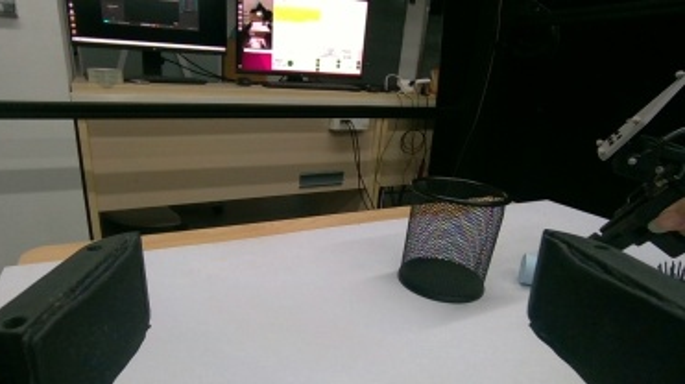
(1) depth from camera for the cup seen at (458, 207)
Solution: 33.3 centimetres
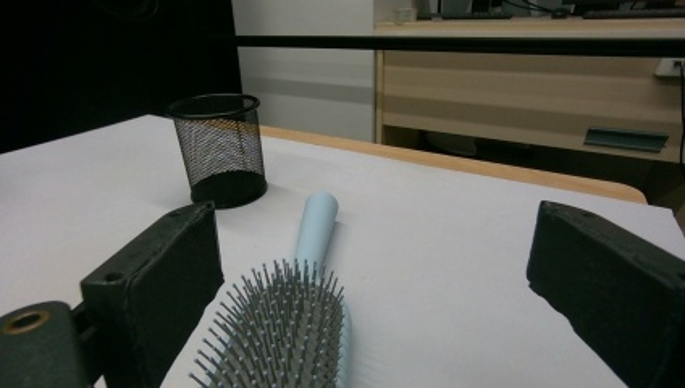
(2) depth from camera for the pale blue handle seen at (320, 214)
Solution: 30.3 centimetres
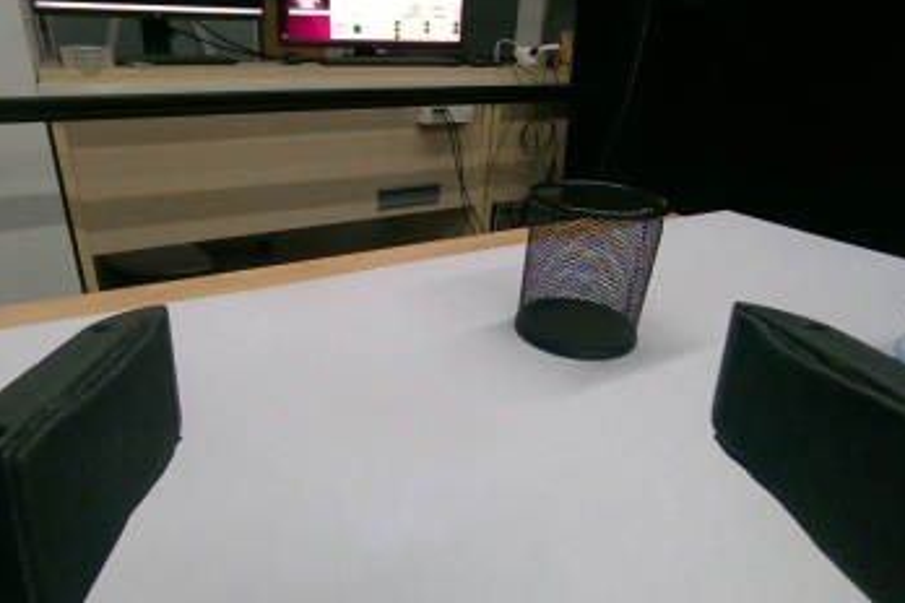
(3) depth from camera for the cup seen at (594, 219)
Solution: 32.3 centimetres
